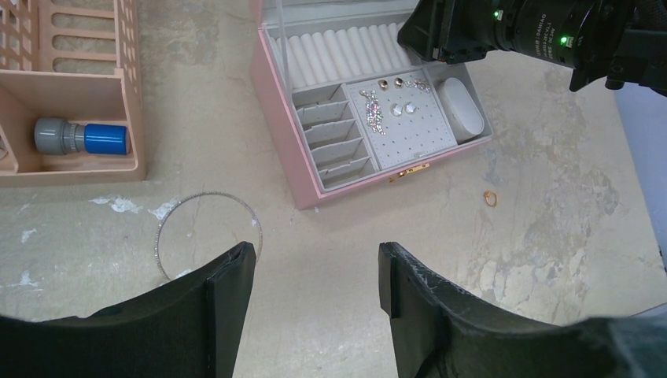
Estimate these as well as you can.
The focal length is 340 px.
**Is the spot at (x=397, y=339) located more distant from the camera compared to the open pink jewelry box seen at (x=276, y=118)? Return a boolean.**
False

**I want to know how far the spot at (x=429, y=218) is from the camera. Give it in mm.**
Around 437 mm.

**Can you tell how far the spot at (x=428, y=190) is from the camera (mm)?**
Around 445 mm.

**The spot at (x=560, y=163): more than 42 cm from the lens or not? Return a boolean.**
True

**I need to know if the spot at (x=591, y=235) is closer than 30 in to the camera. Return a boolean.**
True

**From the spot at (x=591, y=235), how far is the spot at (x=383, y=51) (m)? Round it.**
Around 0.46 m.

